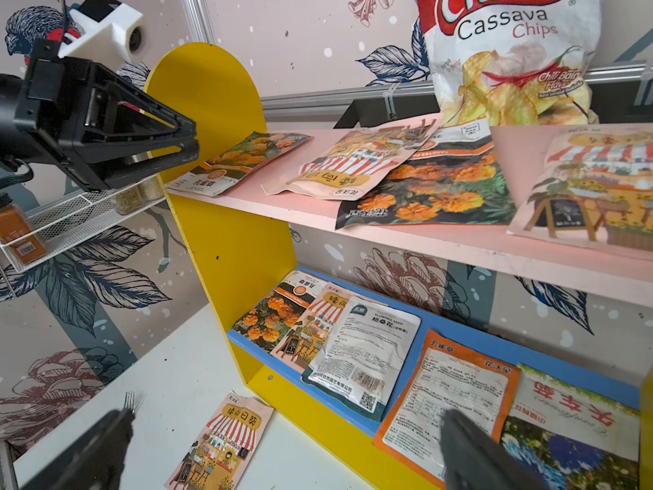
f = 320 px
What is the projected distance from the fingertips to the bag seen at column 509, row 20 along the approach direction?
13.1 in
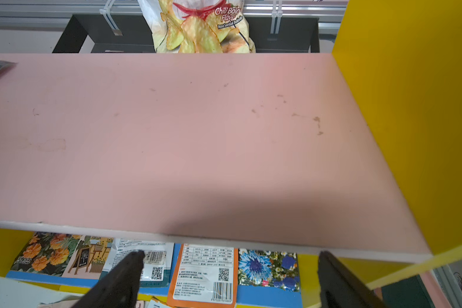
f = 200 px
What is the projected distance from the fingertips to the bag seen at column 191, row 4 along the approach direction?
9.0 in
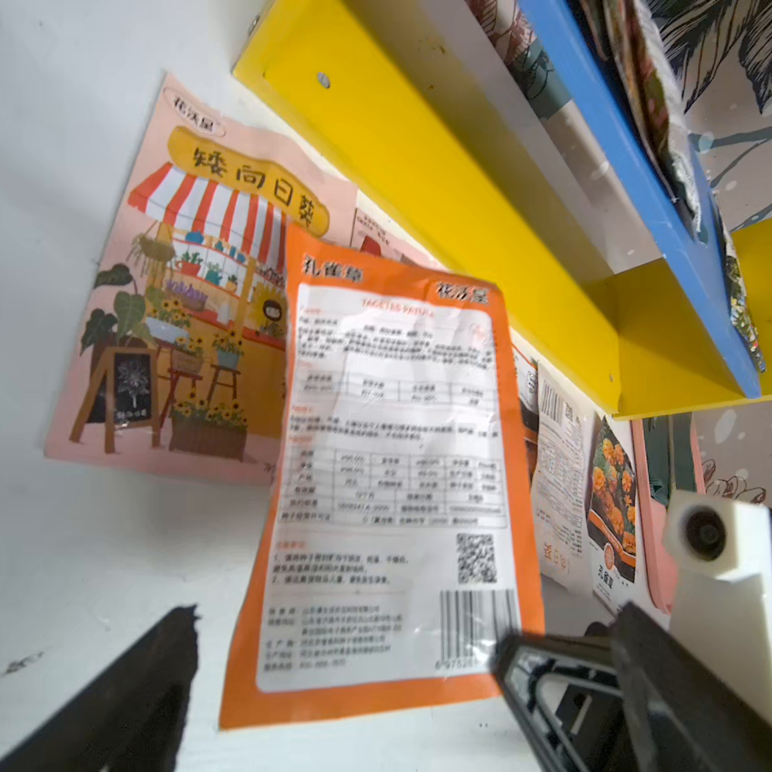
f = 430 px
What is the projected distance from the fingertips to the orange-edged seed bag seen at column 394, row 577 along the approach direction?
1.6 in
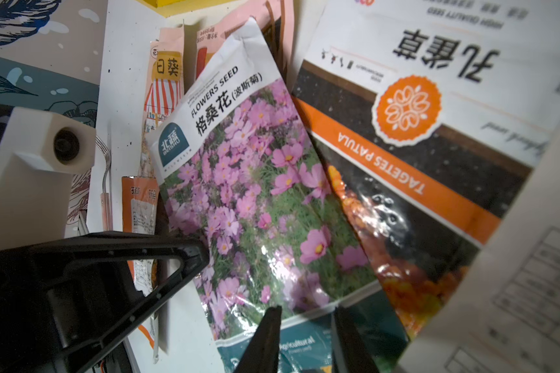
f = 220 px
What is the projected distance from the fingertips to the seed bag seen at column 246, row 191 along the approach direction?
1.7 in
